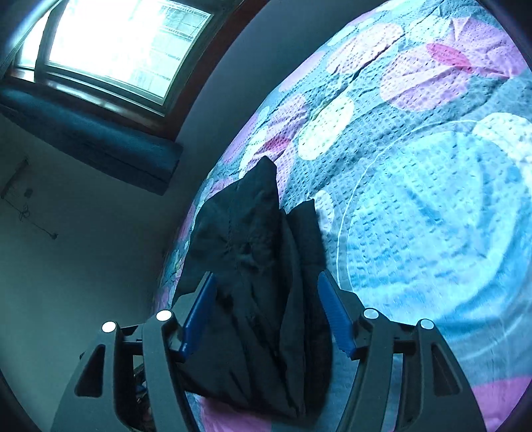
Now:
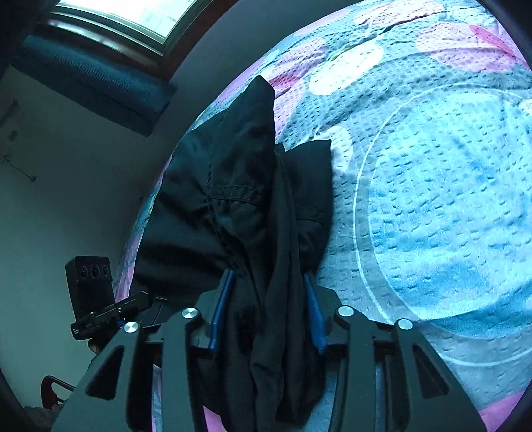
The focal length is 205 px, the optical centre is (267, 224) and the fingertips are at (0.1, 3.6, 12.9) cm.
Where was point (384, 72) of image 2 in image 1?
[355, 132]
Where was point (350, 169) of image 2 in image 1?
[333, 229]
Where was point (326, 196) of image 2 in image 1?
[318, 248]
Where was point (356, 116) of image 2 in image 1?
[335, 179]
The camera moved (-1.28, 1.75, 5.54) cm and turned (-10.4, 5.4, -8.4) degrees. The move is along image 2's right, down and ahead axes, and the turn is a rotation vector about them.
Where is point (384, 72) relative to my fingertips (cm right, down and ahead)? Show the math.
Match in image 1: (355, 132)
Lens distortion: too large to triangulate
Estimated depth ≈ 12.4 cm
Right of the camera ≈ 10.6 cm
Down from the camera ≈ -13.7 cm
From the fingertips = (right, down, depth) − fingertips = (10.6, -13.7, 12.4) − (0.1, 3.6, 12.9) = (10.5, -17.3, -0.5) cm
Between the fingers? no
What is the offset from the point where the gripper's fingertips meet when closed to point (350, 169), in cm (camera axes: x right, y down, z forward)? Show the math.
Match in image 1: (333, 229)
Lens distortion: too large to triangulate
Estimated depth ≈ 13.1 cm
Right of the camera ≈ 5.9 cm
Down from the camera ≈ -3.8 cm
From the fingertips = (right, down, depth) − fingertips = (5.9, -3.8, 13.1) − (0.1, 3.6, 12.9) = (5.8, -7.4, 0.2) cm
Between the fingers? no
